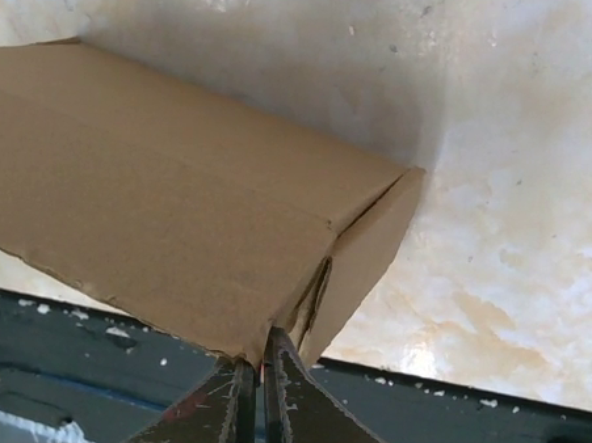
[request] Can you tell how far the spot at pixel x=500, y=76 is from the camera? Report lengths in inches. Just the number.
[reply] 8.5
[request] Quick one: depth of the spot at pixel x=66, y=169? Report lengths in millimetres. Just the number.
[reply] 160
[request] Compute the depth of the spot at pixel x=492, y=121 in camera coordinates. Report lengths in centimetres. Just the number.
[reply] 22.4
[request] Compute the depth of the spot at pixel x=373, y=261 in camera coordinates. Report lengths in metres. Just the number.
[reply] 0.212
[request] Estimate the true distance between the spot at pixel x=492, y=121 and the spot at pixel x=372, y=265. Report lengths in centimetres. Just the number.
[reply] 7.4
